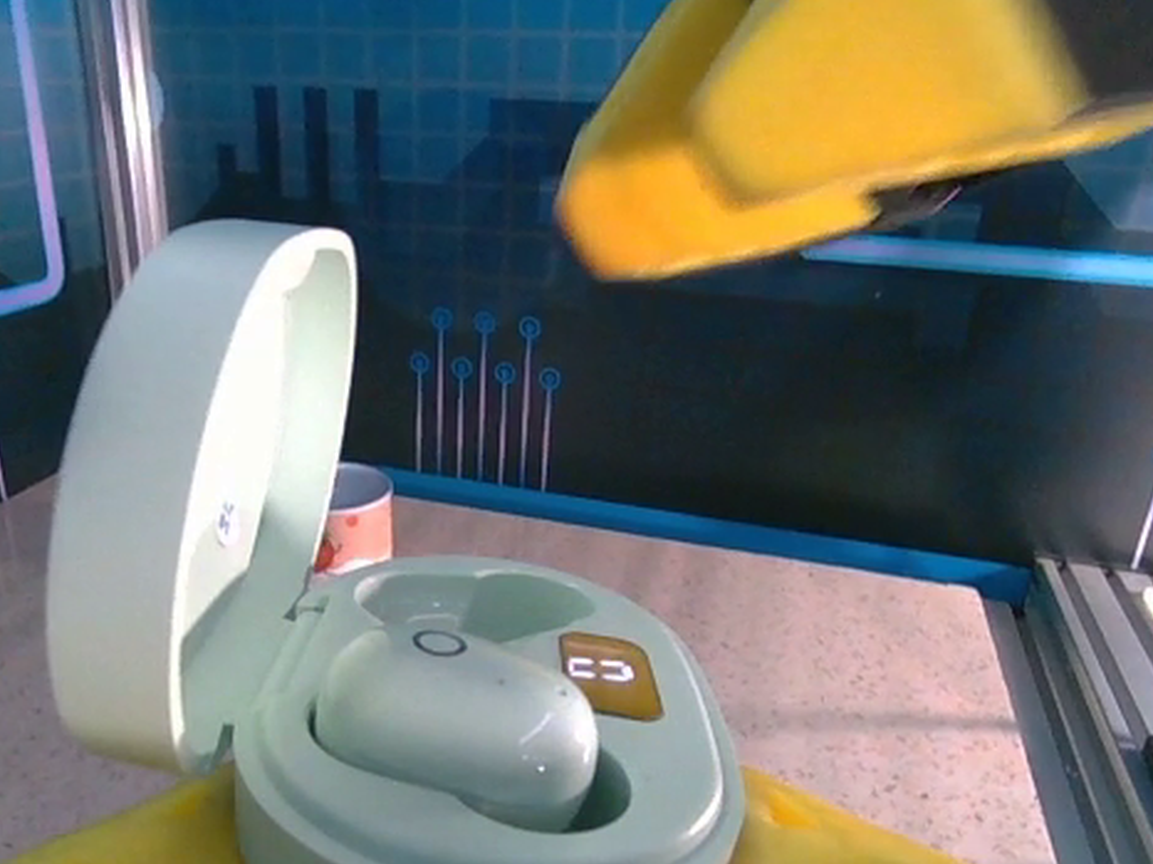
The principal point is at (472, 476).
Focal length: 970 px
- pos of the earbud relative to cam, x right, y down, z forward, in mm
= [-3, 16, 69]
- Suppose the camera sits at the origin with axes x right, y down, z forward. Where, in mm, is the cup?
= [-70, 39, 605]
